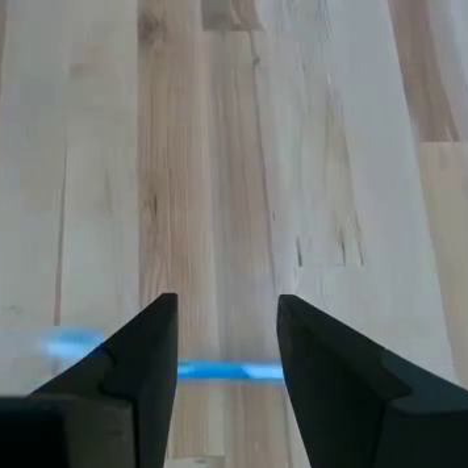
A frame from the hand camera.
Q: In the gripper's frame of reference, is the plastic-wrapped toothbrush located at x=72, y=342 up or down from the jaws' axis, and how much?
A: The plastic-wrapped toothbrush located at x=72, y=342 is 8.1 cm down.
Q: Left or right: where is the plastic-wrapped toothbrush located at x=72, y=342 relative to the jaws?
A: I'm going with left.
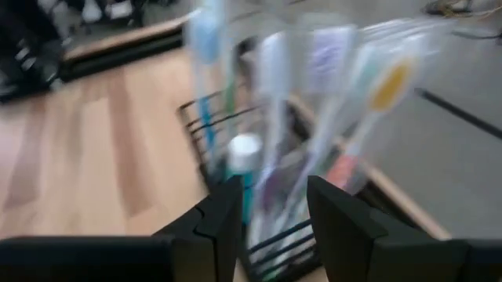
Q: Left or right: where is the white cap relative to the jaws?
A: I'm going with left.
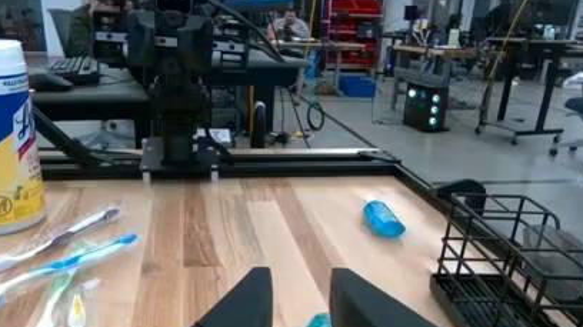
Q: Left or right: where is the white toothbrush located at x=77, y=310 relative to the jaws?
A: I'm going with left.
